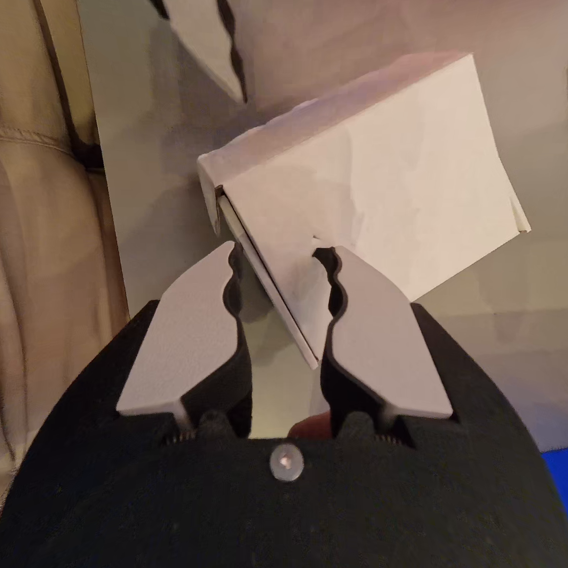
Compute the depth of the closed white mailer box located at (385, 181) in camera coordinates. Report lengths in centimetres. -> ~14.2 cm
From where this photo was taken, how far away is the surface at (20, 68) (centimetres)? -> ~17.4 cm
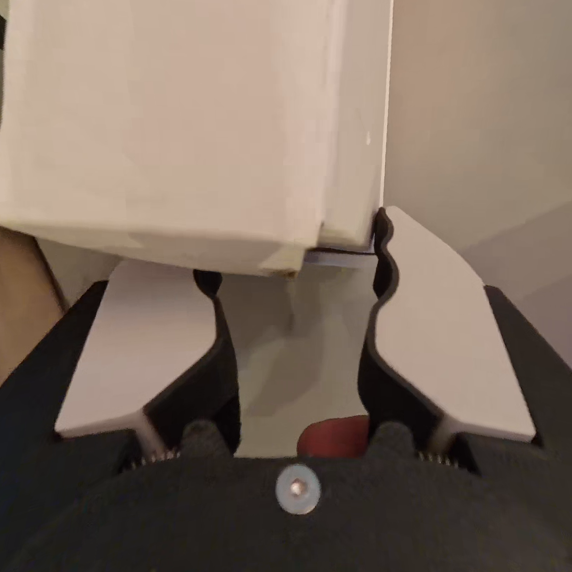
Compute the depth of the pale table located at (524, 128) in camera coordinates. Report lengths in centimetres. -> ~19.2 cm
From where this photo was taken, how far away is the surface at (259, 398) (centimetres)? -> ~21.0 cm
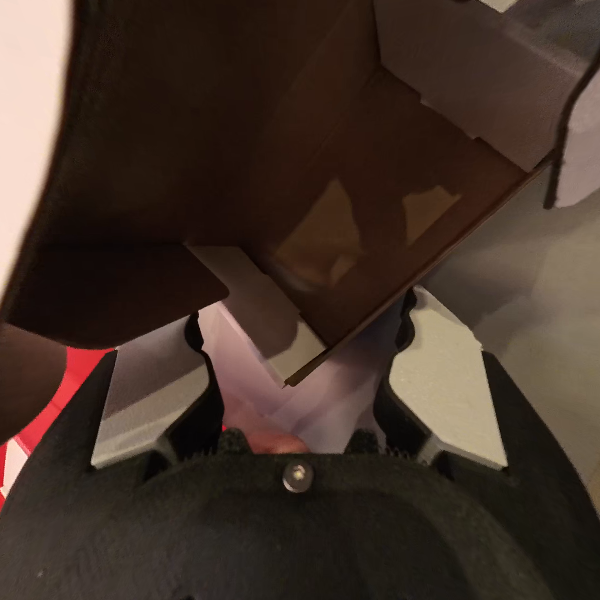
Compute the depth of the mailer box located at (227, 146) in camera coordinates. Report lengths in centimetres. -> ~10.4 cm
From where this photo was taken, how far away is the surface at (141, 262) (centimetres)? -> ~9.7 cm
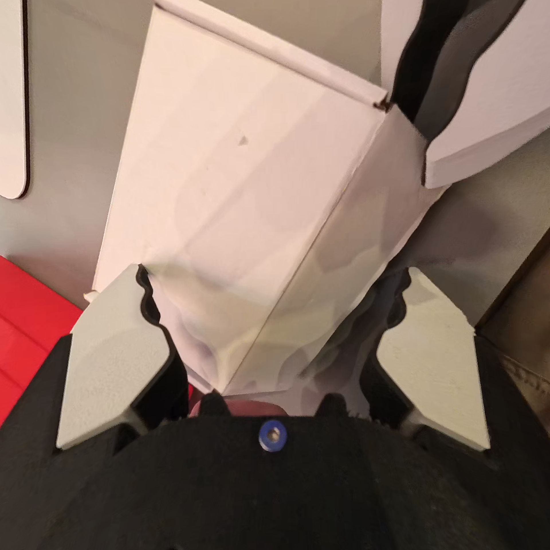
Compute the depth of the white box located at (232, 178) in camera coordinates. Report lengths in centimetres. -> ~9.4 cm
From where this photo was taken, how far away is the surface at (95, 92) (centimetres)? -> ~17.2 cm
